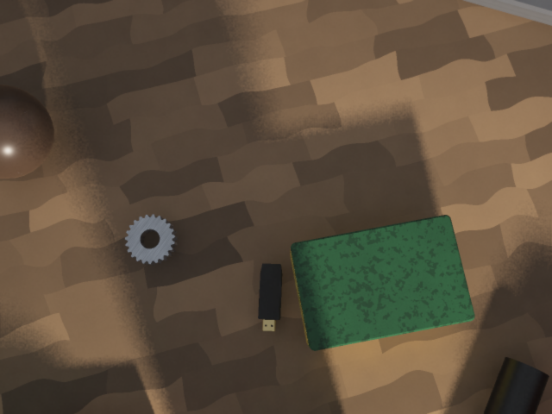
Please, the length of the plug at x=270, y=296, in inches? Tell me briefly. Roughly 1.6 inches at its longest.
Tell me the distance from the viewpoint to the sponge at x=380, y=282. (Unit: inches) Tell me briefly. Maybe 12.1 inches.
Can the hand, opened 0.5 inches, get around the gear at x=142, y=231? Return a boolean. False
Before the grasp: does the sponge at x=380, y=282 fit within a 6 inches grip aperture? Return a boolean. True
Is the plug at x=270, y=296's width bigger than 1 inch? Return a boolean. False
